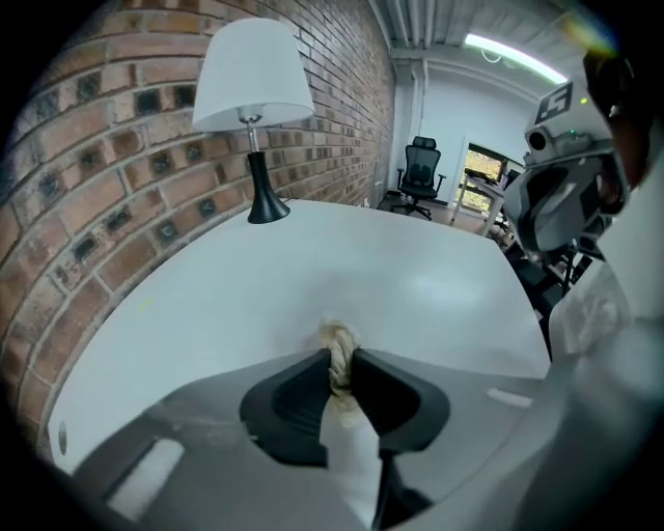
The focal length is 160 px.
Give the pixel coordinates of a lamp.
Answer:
(253, 99)

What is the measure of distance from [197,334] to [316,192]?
2.259 ft

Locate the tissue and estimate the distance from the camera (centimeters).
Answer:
(339, 340), 10.5 centimeters

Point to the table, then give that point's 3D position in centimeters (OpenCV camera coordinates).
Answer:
(311, 259), at (-3.3, -1.6, 20.6)

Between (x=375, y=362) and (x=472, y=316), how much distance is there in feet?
0.44

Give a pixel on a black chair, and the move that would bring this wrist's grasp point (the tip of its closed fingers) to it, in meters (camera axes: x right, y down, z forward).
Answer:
(418,171), offset (1.195, -1.535, 1.816)

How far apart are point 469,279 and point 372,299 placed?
14.4 cm

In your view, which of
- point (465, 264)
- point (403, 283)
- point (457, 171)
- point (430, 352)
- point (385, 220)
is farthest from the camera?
point (457, 171)

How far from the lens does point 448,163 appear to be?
7.285 feet

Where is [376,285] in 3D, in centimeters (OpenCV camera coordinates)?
(4.4, 1.5, 17.1)

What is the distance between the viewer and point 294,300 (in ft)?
0.52

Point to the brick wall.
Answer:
(94, 175)

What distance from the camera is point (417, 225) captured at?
0.29m

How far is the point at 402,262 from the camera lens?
0.20m

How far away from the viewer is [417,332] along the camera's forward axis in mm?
128

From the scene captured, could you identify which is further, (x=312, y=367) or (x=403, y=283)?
(x=403, y=283)

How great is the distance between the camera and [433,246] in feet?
0.76

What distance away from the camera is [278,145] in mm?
386

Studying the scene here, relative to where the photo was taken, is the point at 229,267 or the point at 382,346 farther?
the point at 229,267

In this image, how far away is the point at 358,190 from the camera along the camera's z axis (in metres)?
1.18

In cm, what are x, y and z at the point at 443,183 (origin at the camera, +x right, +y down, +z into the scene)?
(209.0, -175.1, 248.6)

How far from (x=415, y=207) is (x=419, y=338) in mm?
2615
